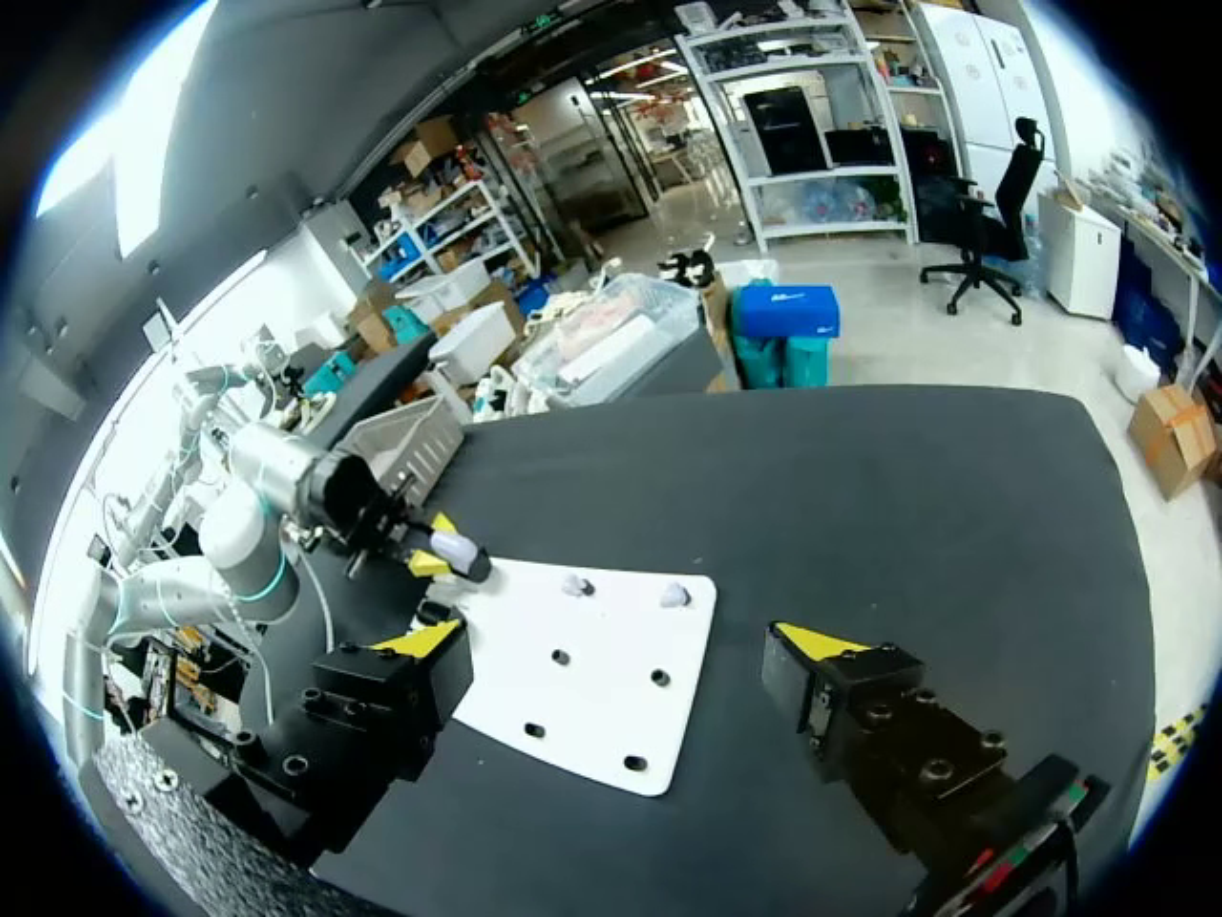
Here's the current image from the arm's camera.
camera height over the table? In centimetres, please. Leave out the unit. 26.5
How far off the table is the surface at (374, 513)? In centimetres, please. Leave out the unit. 10.0
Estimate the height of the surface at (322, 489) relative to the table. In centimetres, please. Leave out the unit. 16.6
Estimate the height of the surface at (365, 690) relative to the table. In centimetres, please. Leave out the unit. 22.1
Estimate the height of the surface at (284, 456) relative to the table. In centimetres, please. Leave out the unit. 20.4
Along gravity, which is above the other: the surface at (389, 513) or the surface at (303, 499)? surface at (303, 499)
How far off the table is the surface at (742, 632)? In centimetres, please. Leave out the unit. 0.0
